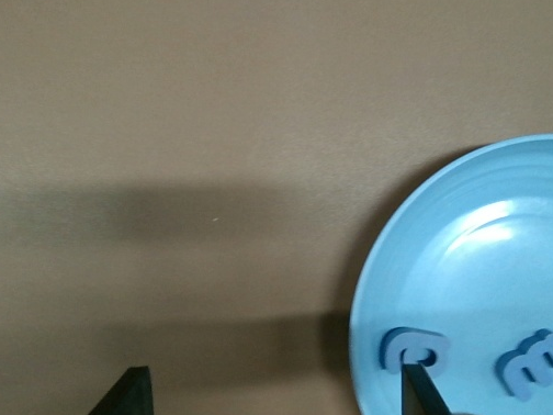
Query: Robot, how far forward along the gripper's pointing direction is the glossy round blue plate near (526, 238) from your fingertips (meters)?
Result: 0.061
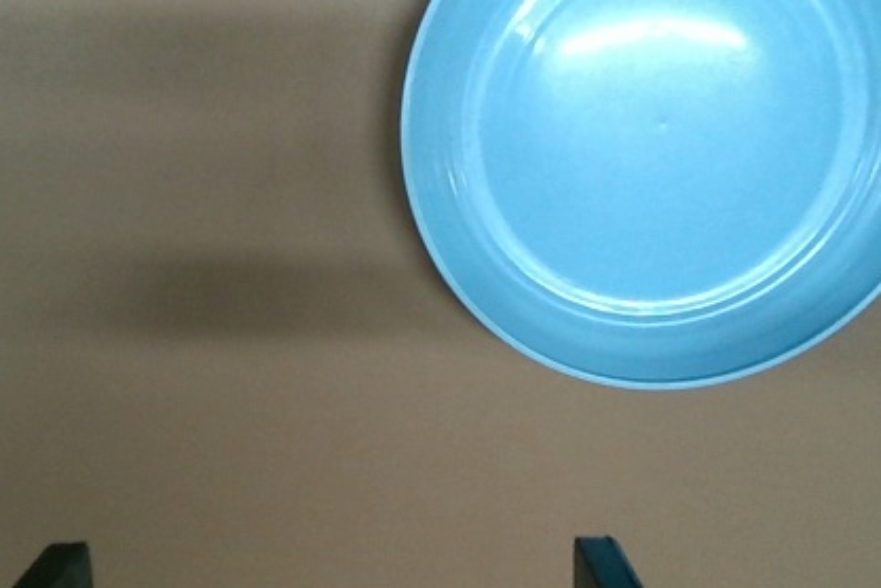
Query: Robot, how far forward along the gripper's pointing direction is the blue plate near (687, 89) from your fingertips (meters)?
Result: 0.146
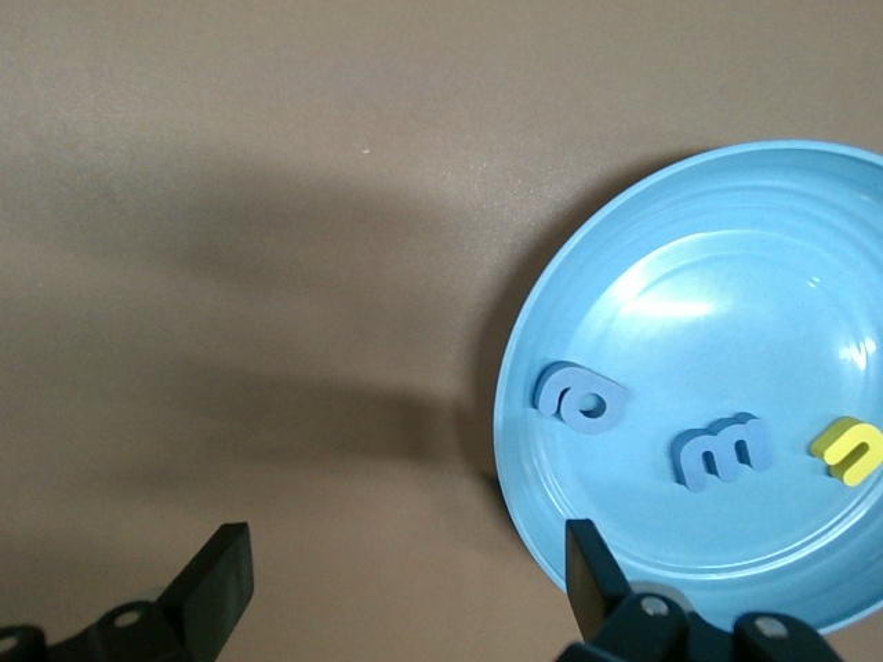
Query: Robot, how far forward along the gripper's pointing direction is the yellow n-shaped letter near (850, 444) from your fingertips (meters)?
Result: 0.049
